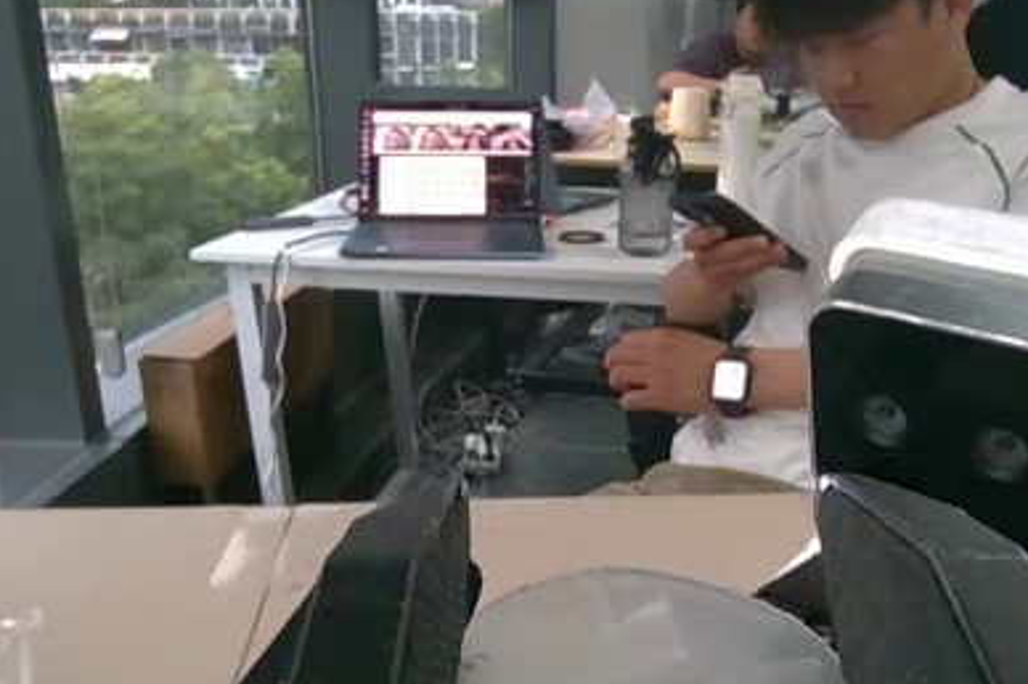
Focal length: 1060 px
<question>Can you estimate how wide the laptop actually is? Measure in meters.</question>
<answer>~0.26 meters</answer>
